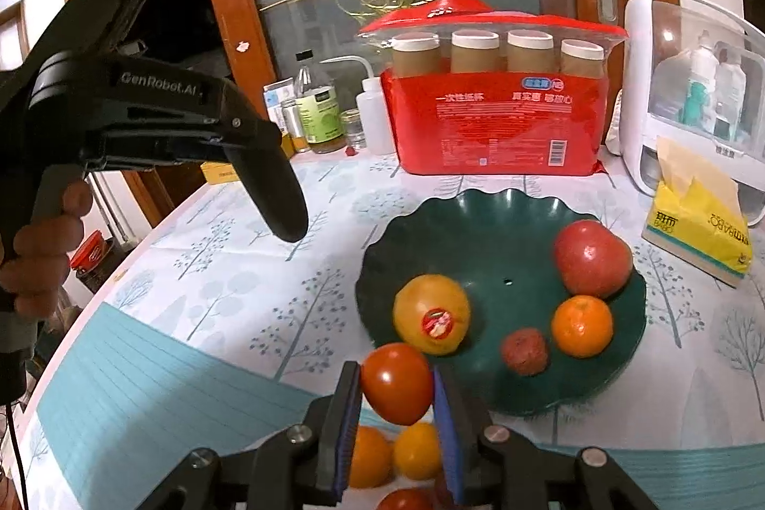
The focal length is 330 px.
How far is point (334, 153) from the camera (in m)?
0.561
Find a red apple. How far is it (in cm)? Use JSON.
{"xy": [592, 258], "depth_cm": 20.5}
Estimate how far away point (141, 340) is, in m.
0.300
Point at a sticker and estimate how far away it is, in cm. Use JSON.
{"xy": [431, 313], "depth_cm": 20.6}
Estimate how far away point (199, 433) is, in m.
0.214
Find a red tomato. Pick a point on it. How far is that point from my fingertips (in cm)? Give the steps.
Where the fingertips would meet: at (398, 375), depth ≈ 12.9 cm
Red tomato: at (398, 383), depth ≈ 11.0 cm
Ahead = object depth - fingertip depth = 11.0 - 12.9 = -1.9 cm
Right of the fingertips ≈ 0.0 cm
Down from the fingertips ≈ -0.2 cm
Distance = √(ahead² + right² + down²) = √((-1.9)² + 0.0² + (-0.2)²) = 1.9 cm
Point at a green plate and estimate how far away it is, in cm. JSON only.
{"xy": [481, 221], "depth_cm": 32.7}
